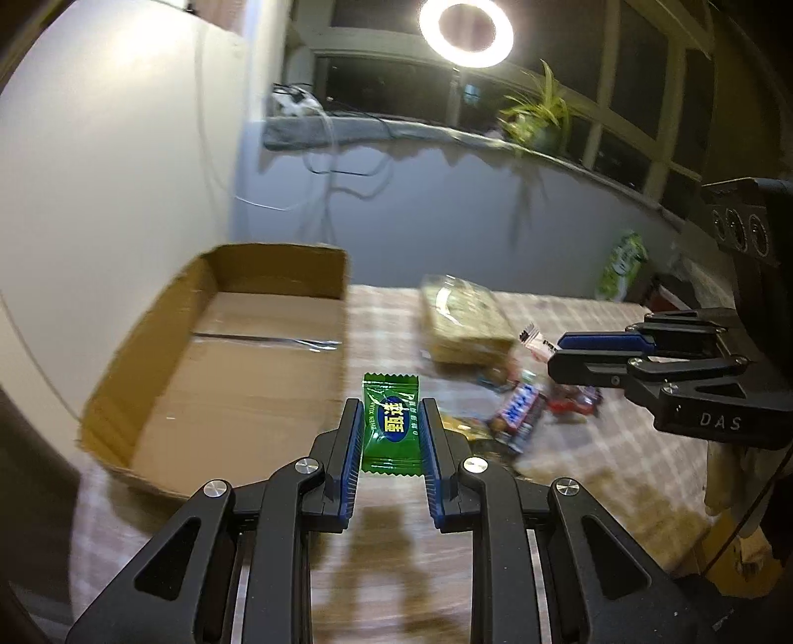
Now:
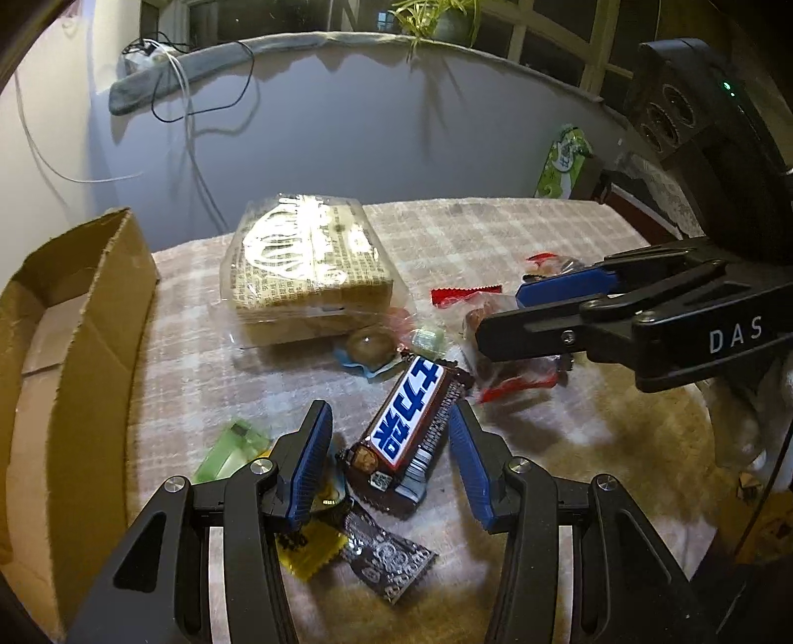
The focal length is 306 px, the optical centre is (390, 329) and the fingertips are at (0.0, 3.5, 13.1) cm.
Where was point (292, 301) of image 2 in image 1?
[469, 339]
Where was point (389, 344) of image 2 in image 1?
[507, 375]
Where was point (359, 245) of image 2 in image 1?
[497, 318]
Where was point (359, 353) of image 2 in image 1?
[493, 376]
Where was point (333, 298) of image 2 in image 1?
[490, 343]
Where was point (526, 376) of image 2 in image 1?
[578, 402]
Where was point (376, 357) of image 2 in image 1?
[502, 380]
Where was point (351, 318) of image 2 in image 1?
[497, 356]
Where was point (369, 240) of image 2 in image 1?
[502, 316]
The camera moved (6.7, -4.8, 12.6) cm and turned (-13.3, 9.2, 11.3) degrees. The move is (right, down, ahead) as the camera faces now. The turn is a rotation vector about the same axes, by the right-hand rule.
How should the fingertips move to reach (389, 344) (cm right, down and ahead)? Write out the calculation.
In image 1: (507, 375)
Lens distortion: too large to triangulate
Depth by eye ≈ 16.0 cm
Right of the camera = (x − centre x) × depth ÷ focal length = (389 − 390) × 16.0 ÷ 306 = -0.1 cm
Down from the camera = (y − centre y) × depth ÷ focal length = (344 − 329) × 16.0 ÷ 306 = 0.8 cm
Offset = (right, down, depth) − fingertips = (-0.1, 0.8, 16.0) − (0.0, 3.5, 13.1) = (-0.1, -2.7, 2.9) cm
Would closing now pinch that exact spot? no
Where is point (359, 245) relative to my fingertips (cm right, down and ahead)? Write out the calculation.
In image 1: (497, 318)
Lens distortion: too large to triangulate
Depth by eye ≈ 16.1 cm
Right of the camera = (x − centre x) × depth ÷ focal length = (359 − 390) × 16.1 ÷ 306 = -1.6 cm
Down from the camera = (y − centre y) × depth ÷ focal length = (245 − 329) × 16.1 ÷ 306 = -4.4 cm
Offset = (right, down, depth) − fingertips = (-1.6, -4.4, 16.1) − (0.0, 3.5, 13.1) = (-1.6, -7.9, 3.0) cm
Would closing now pinch that exact spot? no
